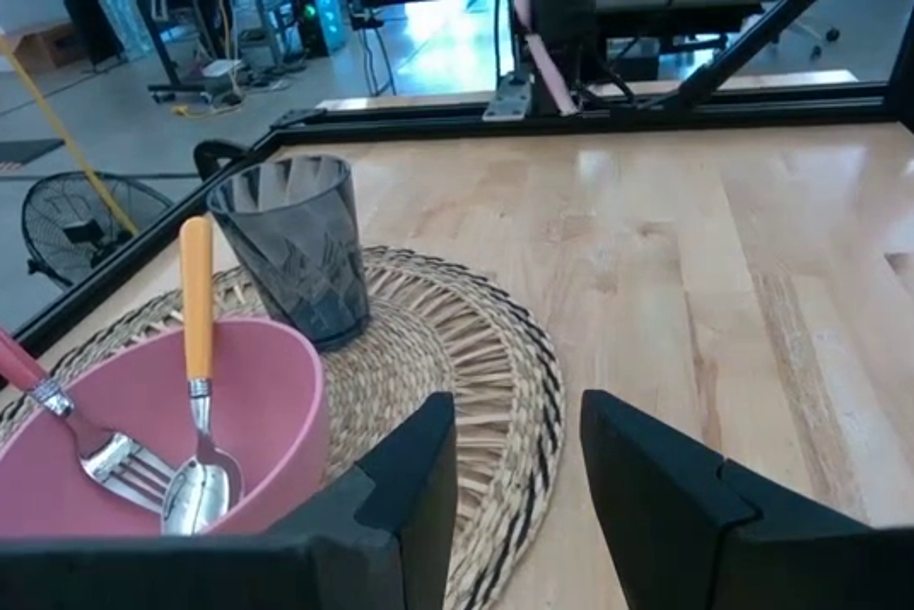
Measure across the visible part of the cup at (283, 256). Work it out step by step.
Physical size ~ 7.3 cm
Endpoints: (241, 262), (359, 246)
Size in pixels = sqrt((359 - 241)**2 + (262 - 246)**2) = 119 px
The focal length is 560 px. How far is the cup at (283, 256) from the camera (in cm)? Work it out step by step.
Depth = focal length * physical size / size in pixels = 560 * 7.3 / 119 = 34.4 cm
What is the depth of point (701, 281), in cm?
40.6
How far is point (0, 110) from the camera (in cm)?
439.0
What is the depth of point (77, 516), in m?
0.27
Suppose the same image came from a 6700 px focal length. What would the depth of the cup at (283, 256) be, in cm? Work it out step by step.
Depth = focal length * physical size / size in pixels = 6700 * 7.3 / 119 = 411.0 cm
